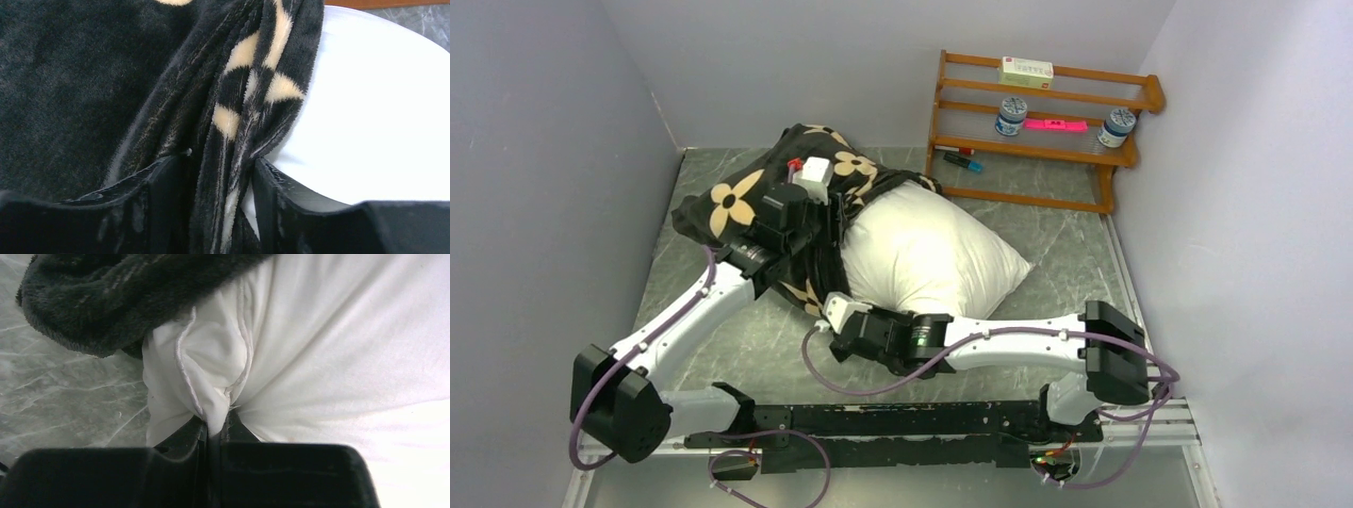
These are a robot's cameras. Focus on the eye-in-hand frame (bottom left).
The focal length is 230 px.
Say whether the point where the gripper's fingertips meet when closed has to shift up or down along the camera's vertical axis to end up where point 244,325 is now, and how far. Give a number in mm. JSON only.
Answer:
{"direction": "up", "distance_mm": 53}

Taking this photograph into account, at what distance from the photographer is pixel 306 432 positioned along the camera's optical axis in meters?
0.17

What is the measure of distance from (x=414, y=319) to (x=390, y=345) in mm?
29

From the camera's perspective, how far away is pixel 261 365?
157 mm

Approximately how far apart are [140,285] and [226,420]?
3.07 inches

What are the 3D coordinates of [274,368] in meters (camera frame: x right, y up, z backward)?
(0.031, 0.008, -0.159)

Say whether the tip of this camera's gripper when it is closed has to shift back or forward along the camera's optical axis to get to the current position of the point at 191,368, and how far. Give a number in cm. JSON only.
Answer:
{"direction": "back", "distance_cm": 2.5}

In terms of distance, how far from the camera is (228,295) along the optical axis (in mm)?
137

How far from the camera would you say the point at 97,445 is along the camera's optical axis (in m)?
0.22

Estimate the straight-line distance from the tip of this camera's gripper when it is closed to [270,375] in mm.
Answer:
42

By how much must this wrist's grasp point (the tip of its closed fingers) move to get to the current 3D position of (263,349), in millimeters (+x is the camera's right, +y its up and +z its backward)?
(29, 39, -7)

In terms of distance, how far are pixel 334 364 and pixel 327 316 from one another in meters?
0.04

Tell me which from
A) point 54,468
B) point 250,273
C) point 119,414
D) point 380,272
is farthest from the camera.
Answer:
point 119,414

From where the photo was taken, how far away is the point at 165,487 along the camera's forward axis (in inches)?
1.55

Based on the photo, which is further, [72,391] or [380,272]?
[72,391]

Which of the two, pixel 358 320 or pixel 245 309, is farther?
pixel 358 320

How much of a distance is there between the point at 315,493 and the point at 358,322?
173 mm

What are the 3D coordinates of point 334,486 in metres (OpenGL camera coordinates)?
(0.014, -0.014, -0.030)

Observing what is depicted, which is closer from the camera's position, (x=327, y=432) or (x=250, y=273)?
(x=250, y=273)

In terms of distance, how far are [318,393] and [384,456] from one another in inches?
3.48

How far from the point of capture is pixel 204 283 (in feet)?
0.40

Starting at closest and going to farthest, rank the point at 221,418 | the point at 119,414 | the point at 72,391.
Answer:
the point at 221,418
the point at 72,391
the point at 119,414

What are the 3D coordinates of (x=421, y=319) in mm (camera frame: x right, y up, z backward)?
(153, 49, -181)

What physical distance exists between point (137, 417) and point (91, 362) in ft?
0.24

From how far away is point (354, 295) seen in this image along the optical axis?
166 millimetres

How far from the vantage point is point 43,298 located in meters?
0.10

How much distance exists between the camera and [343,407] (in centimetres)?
17.5
